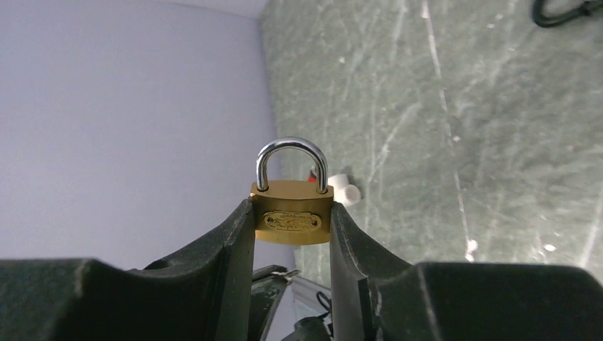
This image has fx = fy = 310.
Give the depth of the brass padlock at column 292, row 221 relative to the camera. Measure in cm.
Its depth is about 13.8 centimetres.
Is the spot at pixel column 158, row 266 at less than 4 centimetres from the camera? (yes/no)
No
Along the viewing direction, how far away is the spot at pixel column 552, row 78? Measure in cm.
Roughly 27.3 centimetres from the viewpoint.
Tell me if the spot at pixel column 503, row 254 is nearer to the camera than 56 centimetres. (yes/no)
Yes
